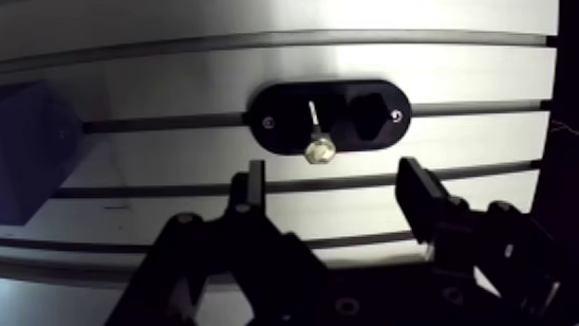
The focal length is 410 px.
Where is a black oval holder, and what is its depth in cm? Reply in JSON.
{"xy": [363, 109], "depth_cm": 23.5}
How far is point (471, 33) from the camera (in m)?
0.247
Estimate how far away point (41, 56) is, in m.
0.250
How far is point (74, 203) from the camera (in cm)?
28.2
